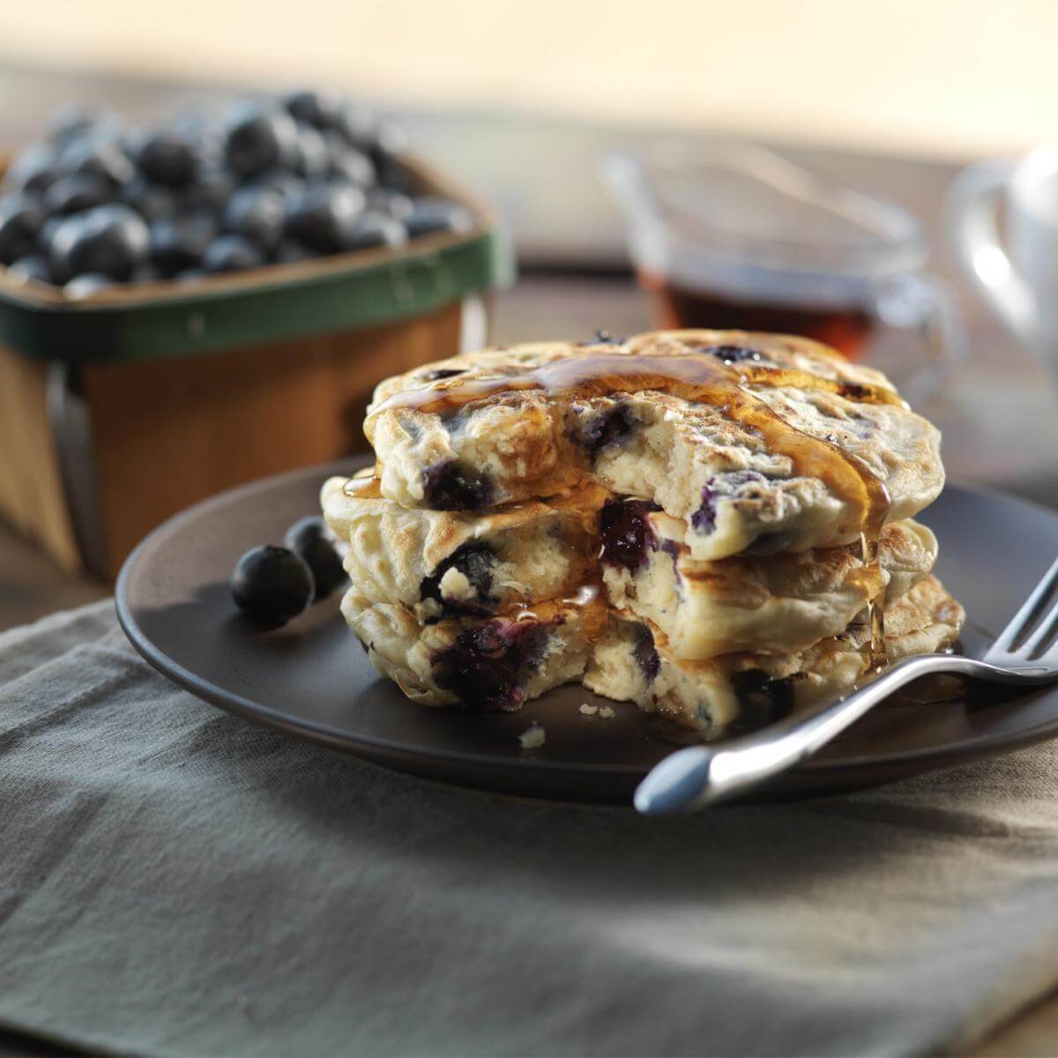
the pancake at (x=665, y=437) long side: 0.099 meters
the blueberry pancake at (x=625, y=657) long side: 0.100 meters
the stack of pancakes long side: 0.102 meters
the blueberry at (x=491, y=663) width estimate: 0.016 meters
